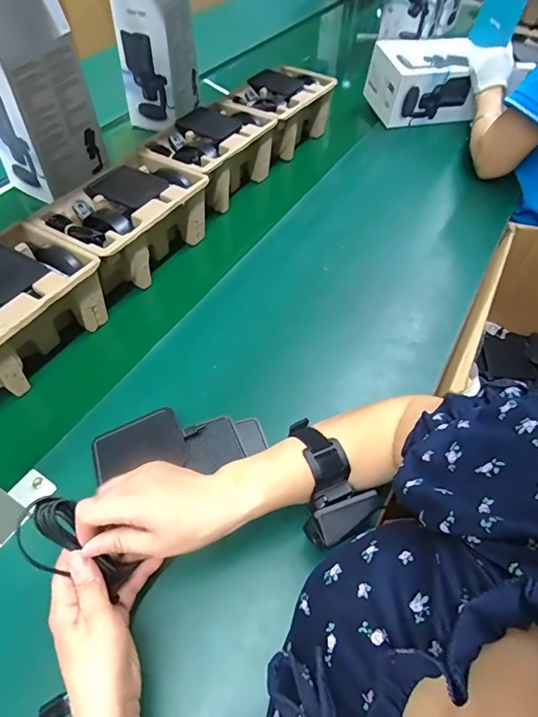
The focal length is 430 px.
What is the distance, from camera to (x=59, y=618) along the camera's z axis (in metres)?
0.309

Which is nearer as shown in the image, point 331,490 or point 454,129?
point 331,490

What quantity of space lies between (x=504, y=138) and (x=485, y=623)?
86.6 cm

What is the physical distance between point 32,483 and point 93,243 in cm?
29.3

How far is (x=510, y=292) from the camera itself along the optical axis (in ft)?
2.579

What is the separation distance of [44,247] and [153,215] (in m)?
0.144

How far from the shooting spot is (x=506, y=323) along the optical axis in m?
0.826

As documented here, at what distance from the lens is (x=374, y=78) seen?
1.019m

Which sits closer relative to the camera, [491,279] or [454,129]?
[491,279]

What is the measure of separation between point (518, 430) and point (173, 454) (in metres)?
0.324

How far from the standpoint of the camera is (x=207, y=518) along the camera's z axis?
1.052 feet

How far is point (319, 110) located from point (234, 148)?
0.330m

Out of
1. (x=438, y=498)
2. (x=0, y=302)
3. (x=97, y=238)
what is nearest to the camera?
(x=438, y=498)

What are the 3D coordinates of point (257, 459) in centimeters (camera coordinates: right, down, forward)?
(-1.0, 8.7, 36.5)

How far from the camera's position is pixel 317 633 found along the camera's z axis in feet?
0.837

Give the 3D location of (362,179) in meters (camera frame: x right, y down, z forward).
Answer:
(0.175, -0.335, 0.794)

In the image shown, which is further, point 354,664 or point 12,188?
point 12,188

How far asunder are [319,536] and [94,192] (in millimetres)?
559

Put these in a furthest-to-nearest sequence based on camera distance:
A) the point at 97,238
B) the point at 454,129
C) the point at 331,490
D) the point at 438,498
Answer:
the point at 454,129 → the point at 97,238 → the point at 331,490 → the point at 438,498

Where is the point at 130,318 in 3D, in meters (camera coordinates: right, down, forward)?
(-0.207, -0.060, 0.637)

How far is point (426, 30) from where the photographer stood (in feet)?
4.540

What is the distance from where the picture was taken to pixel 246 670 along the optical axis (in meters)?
0.365

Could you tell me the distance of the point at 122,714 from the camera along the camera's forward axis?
0.281 metres
